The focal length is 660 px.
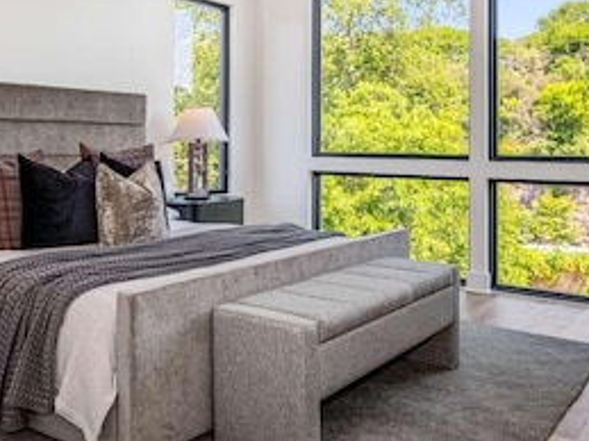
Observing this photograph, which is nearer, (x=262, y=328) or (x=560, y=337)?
(x=262, y=328)

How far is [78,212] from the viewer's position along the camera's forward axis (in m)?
3.36

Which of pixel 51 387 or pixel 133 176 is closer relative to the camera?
pixel 51 387

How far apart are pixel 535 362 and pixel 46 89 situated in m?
3.28

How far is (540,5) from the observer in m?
4.65

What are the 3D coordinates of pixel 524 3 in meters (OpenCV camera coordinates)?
(1.65, -1.59, 4.72)

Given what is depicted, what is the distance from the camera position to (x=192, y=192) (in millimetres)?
5210

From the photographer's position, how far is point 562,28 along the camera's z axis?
4569 millimetres

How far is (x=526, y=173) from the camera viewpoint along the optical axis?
4775 millimetres

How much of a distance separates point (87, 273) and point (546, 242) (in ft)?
11.4

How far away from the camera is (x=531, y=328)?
4.05m

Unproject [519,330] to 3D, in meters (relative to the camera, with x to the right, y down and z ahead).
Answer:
(1.29, 0.61, 3.99)

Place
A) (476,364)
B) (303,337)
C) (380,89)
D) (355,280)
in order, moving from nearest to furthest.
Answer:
(303,337), (355,280), (476,364), (380,89)

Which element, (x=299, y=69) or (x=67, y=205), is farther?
(x=299, y=69)

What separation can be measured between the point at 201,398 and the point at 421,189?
333cm

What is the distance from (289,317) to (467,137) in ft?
10.4

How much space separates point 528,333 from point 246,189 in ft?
9.78

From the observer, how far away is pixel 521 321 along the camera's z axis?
4.20m

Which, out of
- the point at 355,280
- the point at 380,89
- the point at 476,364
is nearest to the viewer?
the point at 355,280

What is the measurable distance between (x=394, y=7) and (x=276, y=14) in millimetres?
1148

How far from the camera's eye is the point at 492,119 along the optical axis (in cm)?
489

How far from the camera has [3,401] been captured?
2.39 metres

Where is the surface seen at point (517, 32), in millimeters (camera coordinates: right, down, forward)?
(1608, -1379, 4756)
